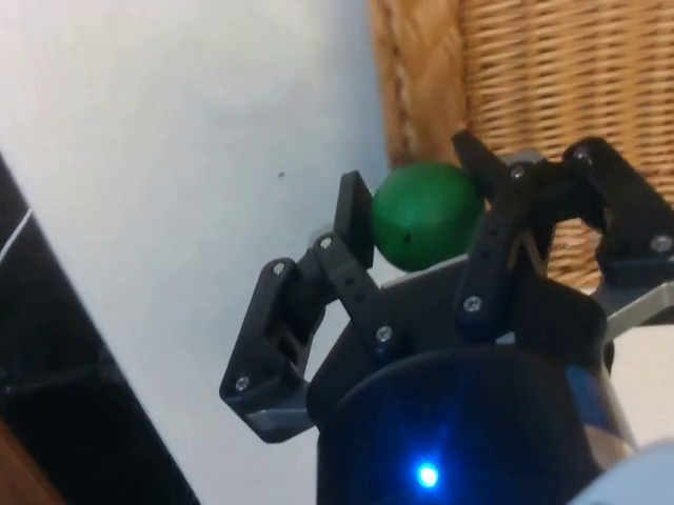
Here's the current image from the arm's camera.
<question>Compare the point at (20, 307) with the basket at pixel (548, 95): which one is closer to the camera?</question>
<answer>The basket at pixel (548, 95).</answer>
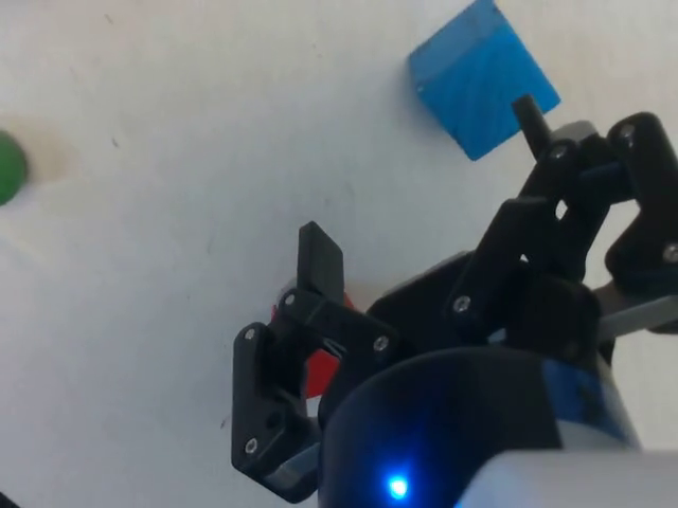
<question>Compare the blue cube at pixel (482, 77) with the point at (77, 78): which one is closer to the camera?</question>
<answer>The blue cube at pixel (482, 77).</answer>
